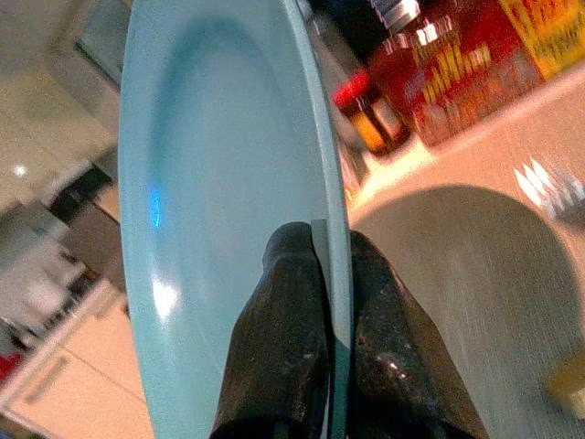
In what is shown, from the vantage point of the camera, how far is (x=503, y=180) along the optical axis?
0.296 meters

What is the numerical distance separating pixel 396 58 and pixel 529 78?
12.4 cm

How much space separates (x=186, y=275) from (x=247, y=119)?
4.30 inches

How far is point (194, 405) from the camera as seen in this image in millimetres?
182

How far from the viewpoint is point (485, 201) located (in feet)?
0.955

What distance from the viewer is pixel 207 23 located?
12.8 cm

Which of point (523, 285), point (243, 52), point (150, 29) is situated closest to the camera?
point (243, 52)

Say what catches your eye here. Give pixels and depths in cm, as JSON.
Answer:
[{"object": "fork", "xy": [548, 178], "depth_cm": 26.0}]

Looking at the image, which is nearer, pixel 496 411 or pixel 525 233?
pixel 496 411

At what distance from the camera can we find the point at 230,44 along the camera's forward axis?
0.398ft

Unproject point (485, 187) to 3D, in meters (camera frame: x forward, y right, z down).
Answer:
(0.306, 0.160, -0.022)

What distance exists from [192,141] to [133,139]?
52mm

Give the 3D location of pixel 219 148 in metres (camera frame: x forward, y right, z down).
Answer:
(0.152, -0.030, -0.027)

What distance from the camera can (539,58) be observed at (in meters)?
0.337

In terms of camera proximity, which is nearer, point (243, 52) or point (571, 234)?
point (243, 52)

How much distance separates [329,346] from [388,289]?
1.5 cm

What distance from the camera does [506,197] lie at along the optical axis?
10.93 inches

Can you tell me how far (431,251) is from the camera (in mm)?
291
